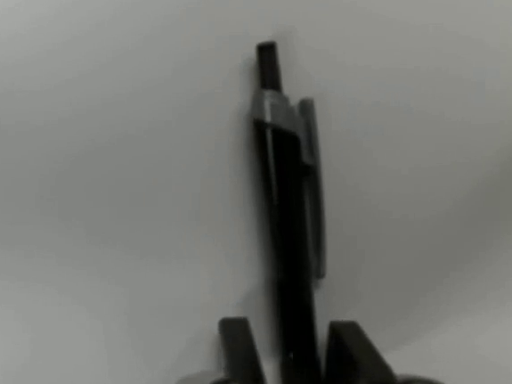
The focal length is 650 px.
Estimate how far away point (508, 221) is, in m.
0.171
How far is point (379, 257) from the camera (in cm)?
17.3
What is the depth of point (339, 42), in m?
0.151
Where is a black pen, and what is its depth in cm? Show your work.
Pixel: (284, 121)
Endpoints: (272, 264), (324, 258)
Apparent span = √((324 − 272)² + (264 − 258)²) = 52 px
Physical span ≈ 1.3 cm
Distance = focal length × physical span ÷ apparent span = 650 × 1.3 ÷ 52 = 16.2 cm
